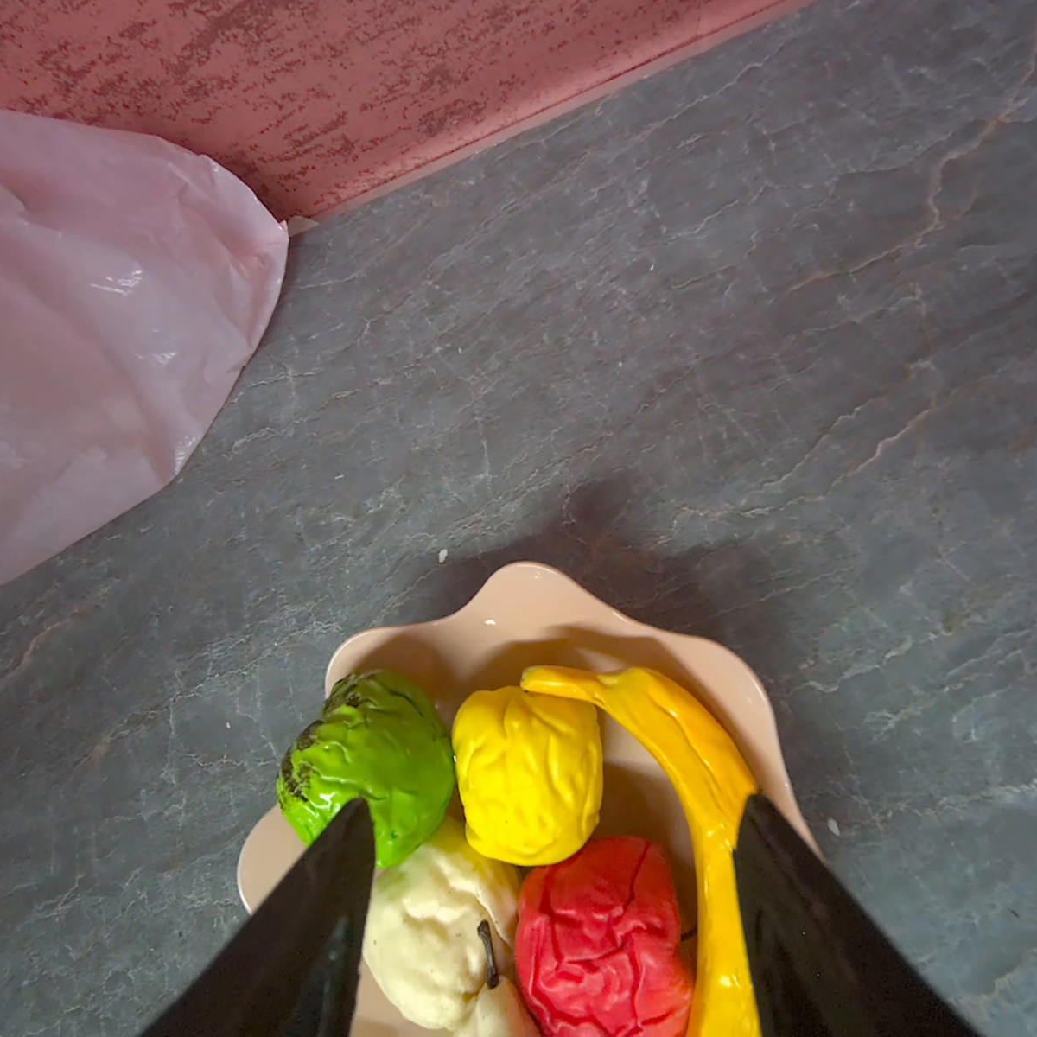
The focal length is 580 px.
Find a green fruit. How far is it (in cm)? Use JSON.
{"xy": [375, 750], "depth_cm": 22.2}
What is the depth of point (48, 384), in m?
0.329
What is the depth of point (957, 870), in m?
0.236
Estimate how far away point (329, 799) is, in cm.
21.4
